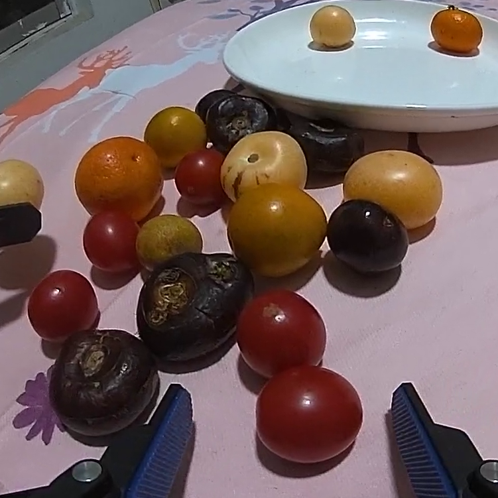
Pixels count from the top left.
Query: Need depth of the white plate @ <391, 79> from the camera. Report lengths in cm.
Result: 26.8
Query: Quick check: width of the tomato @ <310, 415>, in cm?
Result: 3.0
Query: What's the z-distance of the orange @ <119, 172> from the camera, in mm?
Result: 177
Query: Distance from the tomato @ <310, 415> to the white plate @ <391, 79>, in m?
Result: 0.257
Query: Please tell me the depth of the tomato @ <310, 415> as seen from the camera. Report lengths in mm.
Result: 107
